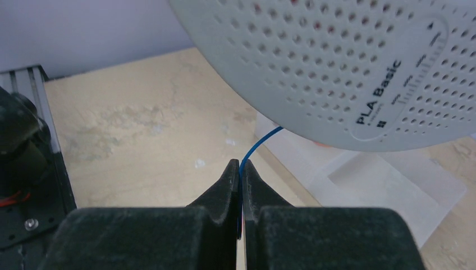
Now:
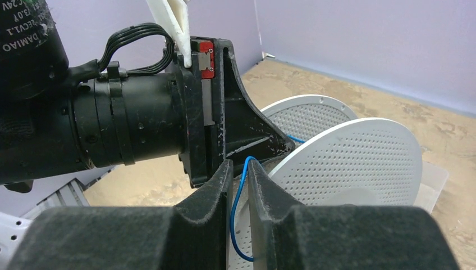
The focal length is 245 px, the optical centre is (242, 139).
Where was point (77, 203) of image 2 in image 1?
[32, 93]
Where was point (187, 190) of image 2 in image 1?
[167, 121]
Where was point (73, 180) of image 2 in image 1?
[37, 67]
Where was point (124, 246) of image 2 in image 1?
on the gripper
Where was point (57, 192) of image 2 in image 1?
[11, 73]
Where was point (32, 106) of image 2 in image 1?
out of view
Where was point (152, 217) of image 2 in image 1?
on the gripper
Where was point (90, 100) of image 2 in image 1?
moved
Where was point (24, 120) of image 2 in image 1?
out of view
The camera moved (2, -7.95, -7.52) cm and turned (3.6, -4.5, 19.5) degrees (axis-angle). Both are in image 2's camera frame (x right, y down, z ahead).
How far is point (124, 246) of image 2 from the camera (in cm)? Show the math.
Same point in image 1: it moves with the camera, so can't triangulate
Depth by eye ≈ 3.1 cm
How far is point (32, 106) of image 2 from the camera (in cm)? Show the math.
Same point in image 1: out of view, so can't triangulate
Depth by eye ≈ 12.2 cm
